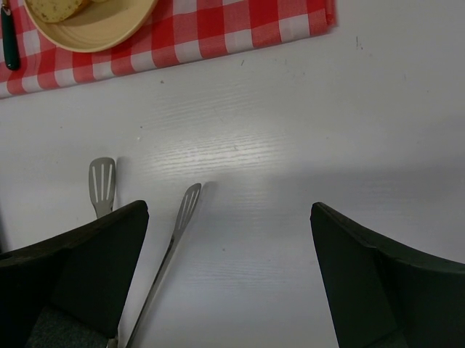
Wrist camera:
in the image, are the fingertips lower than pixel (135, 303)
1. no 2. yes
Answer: 1
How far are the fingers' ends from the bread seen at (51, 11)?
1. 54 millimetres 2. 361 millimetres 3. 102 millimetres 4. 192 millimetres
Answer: 2
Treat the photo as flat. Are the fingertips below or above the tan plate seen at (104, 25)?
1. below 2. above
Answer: 1
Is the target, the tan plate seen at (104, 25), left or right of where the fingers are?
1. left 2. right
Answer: 1
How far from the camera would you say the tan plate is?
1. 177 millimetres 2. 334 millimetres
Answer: 2
